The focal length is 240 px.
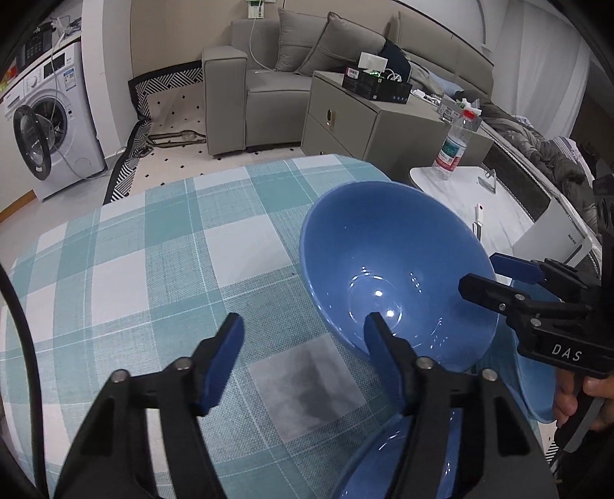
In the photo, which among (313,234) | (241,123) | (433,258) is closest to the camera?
(313,234)

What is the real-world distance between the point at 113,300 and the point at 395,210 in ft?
0.973

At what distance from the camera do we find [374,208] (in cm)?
20.4

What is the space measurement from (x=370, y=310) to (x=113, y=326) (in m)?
0.248

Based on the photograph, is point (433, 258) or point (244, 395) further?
point (433, 258)

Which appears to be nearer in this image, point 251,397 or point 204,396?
point 204,396

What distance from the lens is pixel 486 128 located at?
1.004m

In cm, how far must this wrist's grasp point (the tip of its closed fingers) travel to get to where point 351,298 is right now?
7.9

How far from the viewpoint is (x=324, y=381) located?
0.175 m

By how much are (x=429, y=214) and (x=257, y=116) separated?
1016mm

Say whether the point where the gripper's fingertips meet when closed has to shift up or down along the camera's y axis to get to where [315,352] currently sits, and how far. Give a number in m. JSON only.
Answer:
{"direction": "down", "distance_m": 0.048}

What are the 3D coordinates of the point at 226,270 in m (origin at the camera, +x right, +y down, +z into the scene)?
(-0.077, 0.015, 0.222)

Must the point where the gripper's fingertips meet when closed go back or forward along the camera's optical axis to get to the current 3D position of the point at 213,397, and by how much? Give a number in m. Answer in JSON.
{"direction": "back", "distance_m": 0.062}

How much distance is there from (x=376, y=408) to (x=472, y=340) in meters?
0.097

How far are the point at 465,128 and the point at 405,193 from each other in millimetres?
504

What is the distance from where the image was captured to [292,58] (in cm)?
106.0

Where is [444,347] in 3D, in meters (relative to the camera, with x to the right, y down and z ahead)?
(0.110, 0.074, 0.154)

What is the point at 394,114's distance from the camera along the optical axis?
0.494m

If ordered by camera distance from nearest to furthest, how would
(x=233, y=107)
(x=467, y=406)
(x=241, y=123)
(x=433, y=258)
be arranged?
(x=467, y=406)
(x=433, y=258)
(x=233, y=107)
(x=241, y=123)

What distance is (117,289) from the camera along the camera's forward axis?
18.6 cm

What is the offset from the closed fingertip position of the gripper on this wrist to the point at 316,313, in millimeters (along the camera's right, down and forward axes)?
(10, 19, 80)

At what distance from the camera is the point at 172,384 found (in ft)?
0.198

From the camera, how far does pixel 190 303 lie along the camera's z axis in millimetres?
196

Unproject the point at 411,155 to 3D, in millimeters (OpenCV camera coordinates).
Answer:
(329, -309, 634)

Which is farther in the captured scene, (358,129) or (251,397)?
(358,129)

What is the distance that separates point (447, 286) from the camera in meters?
0.190

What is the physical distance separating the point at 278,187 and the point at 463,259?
0.781ft
